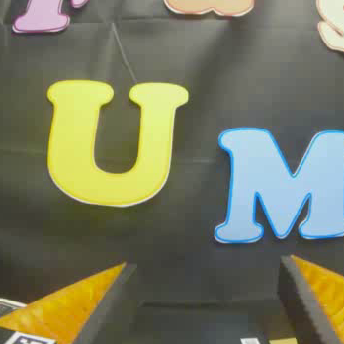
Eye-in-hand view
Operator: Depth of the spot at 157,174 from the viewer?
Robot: Around 29.0 in.
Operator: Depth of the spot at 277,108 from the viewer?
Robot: Around 29.4 in.
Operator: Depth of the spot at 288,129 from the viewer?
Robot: Around 29.4 in.
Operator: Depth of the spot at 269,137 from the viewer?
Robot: Around 29.1 in.
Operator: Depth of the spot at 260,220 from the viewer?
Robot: Around 29.3 in.
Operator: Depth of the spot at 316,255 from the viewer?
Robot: Around 28.9 in.
